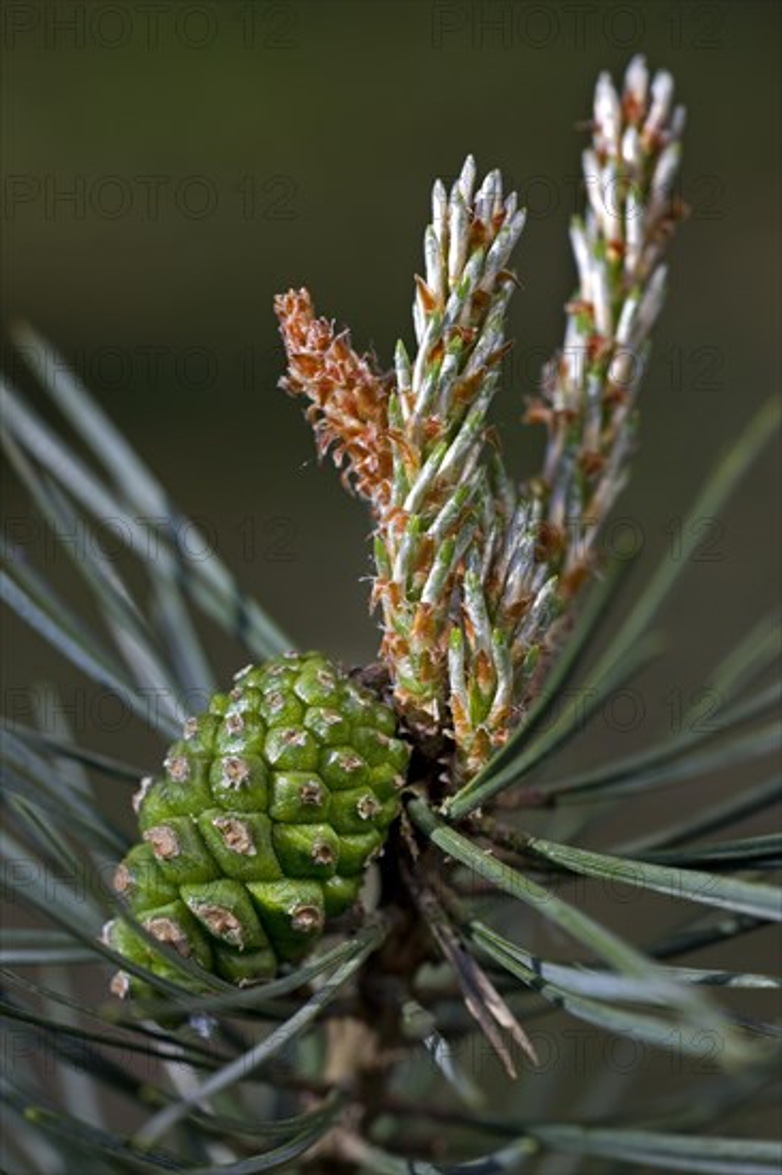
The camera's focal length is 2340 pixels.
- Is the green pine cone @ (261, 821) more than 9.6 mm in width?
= Yep
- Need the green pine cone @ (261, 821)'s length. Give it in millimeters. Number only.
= 33
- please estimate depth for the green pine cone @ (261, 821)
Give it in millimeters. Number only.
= 203
